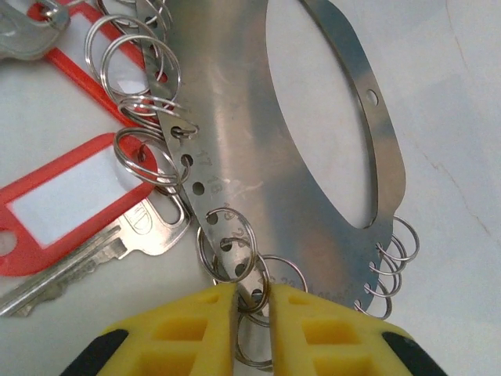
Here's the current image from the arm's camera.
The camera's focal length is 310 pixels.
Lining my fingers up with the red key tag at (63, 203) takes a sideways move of 0.049 m to the left.
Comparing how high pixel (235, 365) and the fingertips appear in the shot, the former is lower.
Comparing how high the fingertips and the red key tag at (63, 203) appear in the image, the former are lower.
